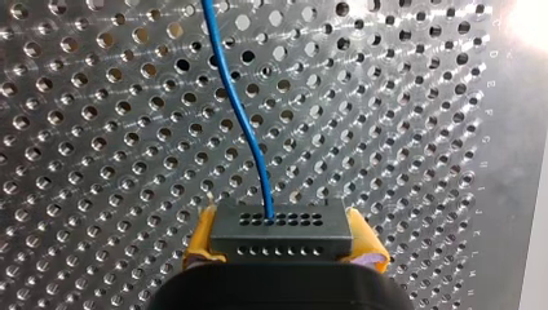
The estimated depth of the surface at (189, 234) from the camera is 28 cm.
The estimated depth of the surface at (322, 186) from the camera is 28 cm.
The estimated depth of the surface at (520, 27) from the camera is 26 cm.
